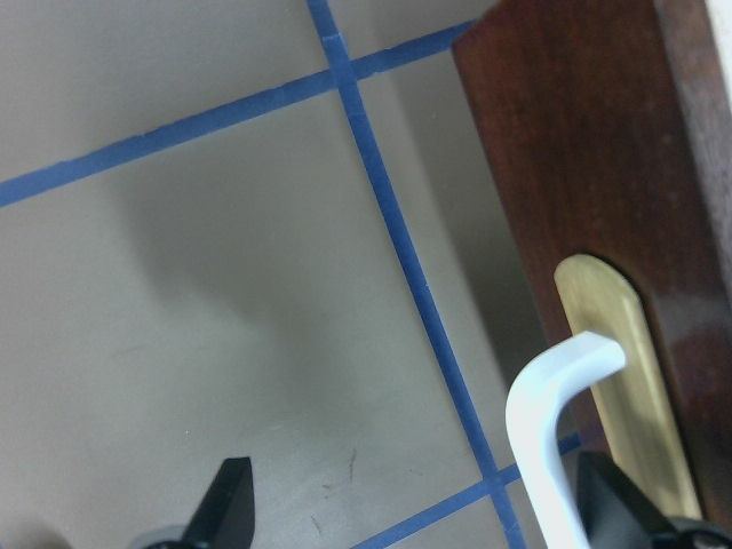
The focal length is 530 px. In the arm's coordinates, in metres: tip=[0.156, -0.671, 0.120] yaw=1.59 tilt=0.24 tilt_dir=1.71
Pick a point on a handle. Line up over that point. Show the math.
Handle: pixel (548, 442)
Spot straight below the gripper: (339, 367)
Error right in the picture: about 0.025 m
Error up in the picture: about 0.019 m (measured in the arm's xy plane; from this camera angle, the point appears below the landing spot)
Picture right, in the arm's axes = (cos(yaw), sin(yaw)) = (cos(1.59), sin(1.59)) = (-0.019, 1.000)
Picture up, in the arm's axes = (-sin(yaw), cos(yaw)) = (-1.000, -0.019)
Move = error right * picture right + error up * picture up = 0.025 * (-0.019, 1.000) + 0.019 * (-1.000, -0.019) = (-0.019, 0.025) m
Target = tip + move = (0.156, -0.671) + (-0.019, 0.025) = (0.137, -0.646) m
Length of the move = sqrt((-0.019)^2 + 0.025^2) = 0.031 m
Lined up already (within 0.02 m)? 0.031 >= 0.02, so no
